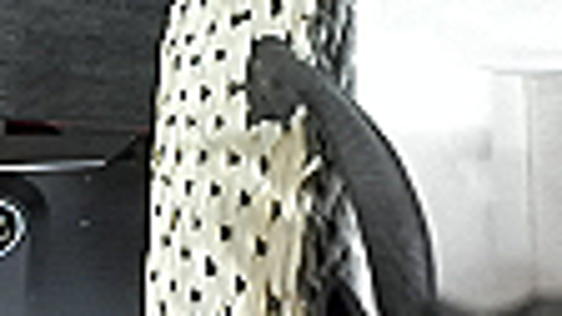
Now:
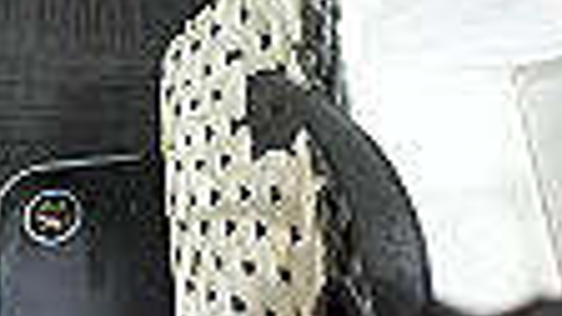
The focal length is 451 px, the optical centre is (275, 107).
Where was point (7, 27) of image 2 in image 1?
out of view
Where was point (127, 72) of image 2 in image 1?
[106, 22]
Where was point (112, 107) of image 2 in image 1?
[83, 60]
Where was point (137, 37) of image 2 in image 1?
out of view
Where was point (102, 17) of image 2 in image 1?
out of view
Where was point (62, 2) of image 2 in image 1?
out of view
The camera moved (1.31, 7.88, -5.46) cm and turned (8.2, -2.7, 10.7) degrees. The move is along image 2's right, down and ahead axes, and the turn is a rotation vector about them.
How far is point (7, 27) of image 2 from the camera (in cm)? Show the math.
In image 1: out of view, so can't triangulate
Depth by eye ≈ 70.5 cm
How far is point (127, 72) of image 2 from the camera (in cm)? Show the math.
In image 1: (106, 22)
Lens distortion: small
Corrected for the turn = (106, 22) rotated by (-8.2, 2.7, -10.7) degrees = (125, 118)
Parallax in y = 118 − 72 = 46 px
Pixels from centre = 118 − 107 = 11 px
Depth = (focal length × move down − pixels from centre × move ahead) ÷ parallax = (451 × 7.88 − 11 × (-5.46)) ÷ 46 = (3553.88 − (-60.06)) ÷ 46 = 3613.94 ÷ 46 = 78.6 cm
